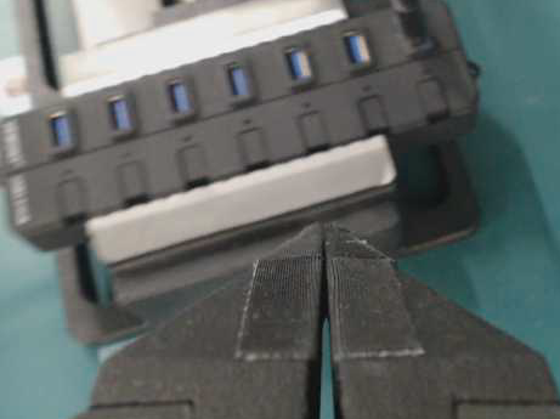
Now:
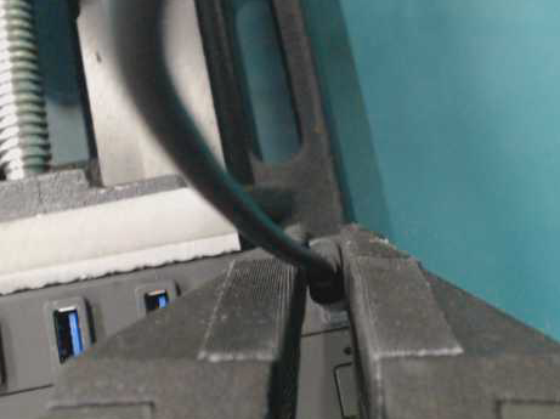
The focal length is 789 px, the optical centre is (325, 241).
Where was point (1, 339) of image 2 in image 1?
[190, 87]
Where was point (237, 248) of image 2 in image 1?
[343, 18]
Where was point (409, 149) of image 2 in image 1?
out of view
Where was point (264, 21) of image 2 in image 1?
out of view
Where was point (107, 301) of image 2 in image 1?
[256, 58]
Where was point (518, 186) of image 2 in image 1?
[545, 3]
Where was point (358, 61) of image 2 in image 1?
out of view
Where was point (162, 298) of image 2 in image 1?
[292, 53]
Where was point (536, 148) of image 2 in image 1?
out of view
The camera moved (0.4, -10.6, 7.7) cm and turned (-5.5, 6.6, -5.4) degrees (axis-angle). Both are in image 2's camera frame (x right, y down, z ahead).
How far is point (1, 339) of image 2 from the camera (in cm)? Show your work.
Match in image 1: (190, 87)
Lens distortion: small
Without the rotation = (190, 87) rotated by (5.5, -6.6, 5.4) degrees = (109, -16)
Disparity in y = -16 - 339 = -355 px
Pixels from centre = -16 - 241 = -257 px
Depth = (focal length * move down - pixels from centre * move ahead) / disparity = (789 * (-10.6) - (-257) * 7.7) / (-355) = (-8363.4 - (-1978.9)) / (-355) = -6384.5 / (-355) = 18.0 cm
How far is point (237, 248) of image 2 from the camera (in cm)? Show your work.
Match in image 1: (343, 18)
Lens distortion: small
Without the rotation = (343, 18) rotated by (5.5, -6.6, 5.4) degrees = (276, -69)
Disparity in y = -69 - 248 = -317 px
Pixels from centre = -69 - 241 = -310 px
Depth = (focal length * move down - pixels from centre * move ahead) / disparity = (789 * (-10.6) - (-310) * 7.7) / (-317) = (-8363.4 - (-2387)) / (-317) = -5976.4 / (-317) = 18.9 cm
